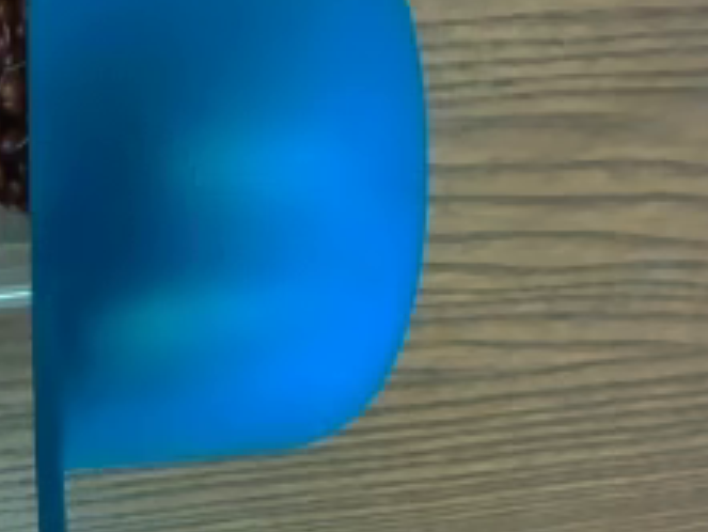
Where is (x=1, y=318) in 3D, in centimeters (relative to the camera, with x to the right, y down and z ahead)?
(-9.3, 1.4, 26.6)

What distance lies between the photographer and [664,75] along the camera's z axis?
322 mm

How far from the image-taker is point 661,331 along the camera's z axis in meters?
0.34

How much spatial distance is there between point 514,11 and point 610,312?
0.312 feet

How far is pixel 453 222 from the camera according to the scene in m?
0.31

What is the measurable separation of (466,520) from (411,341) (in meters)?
0.06

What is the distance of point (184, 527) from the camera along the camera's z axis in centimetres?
30.0

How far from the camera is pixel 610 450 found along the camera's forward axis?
347mm

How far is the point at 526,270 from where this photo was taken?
321 millimetres

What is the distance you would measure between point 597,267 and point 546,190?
0.03 m

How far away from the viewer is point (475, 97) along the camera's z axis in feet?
0.99

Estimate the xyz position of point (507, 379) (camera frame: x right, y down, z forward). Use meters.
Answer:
(0.043, 0.034, 0.328)

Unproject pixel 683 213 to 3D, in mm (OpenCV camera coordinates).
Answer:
(93, -15, 335)

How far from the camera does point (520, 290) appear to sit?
0.32 m

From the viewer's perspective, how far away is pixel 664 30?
12.54 inches
